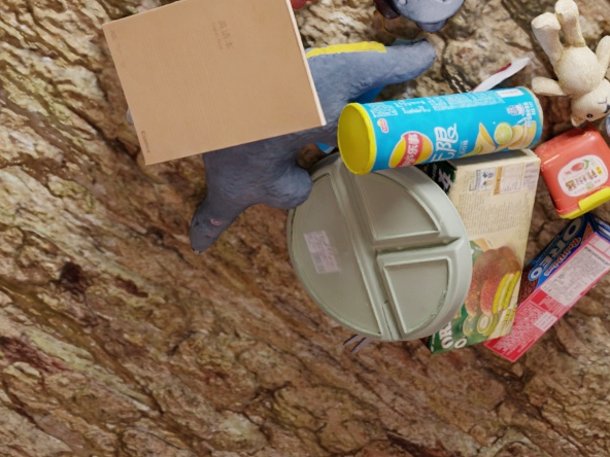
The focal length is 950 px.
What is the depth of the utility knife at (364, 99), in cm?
101.3
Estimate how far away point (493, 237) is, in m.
1.040
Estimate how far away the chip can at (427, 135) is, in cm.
97.6
